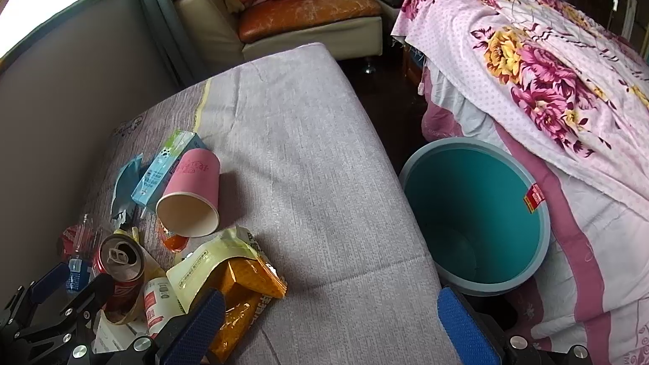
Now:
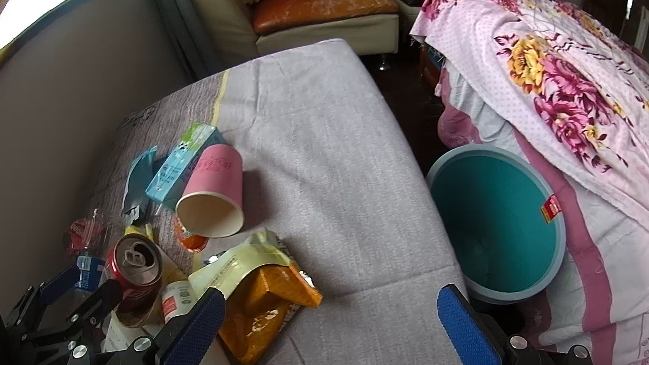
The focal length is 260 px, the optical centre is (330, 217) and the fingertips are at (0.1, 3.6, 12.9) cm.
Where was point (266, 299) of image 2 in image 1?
[236, 292]
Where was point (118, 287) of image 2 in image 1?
[110, 280]
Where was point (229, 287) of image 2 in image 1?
[200, 280]
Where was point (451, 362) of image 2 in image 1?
[425, 354]
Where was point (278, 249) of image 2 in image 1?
[248, 244]
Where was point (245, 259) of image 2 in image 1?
[215, 253]
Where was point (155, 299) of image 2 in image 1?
[138, 296]
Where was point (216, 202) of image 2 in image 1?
[193, 202]
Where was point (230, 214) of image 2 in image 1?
[207, 214]
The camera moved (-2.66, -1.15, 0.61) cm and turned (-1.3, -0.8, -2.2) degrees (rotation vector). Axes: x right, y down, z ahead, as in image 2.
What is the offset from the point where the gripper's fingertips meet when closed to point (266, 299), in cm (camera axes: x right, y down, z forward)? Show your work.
Same point in image 1: (236, 292)
Lens distortion: too large to triangulate
Depth ~ 19.3 cm
Right of the camera ~ -5.1 cm
Down from the camera ~ 6.5 cm
Offset = (right, down, depth) - fingertips = (-5.1, 6.5, 19.3) - (0.1, 3.6, 12.9) = (-5.2, 2.9, 6.4) cm
Between the fingers? no
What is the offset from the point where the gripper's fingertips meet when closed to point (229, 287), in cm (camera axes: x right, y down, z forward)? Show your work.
Same point in image 1: (200, 280)
Lens distortion: too large to triangulate
Depth ~ 18.2 cm
Right of the camera ~ -7.7 cm
Down from the camera ~ 5.3 cm
Offset = (right, down, depth) - fingertips = (-7.7, 5.3, 18.2) - (0.1, 3.6, 12.9) = (-7.8, 1.7, 5.3) cm
Between the fingers? no
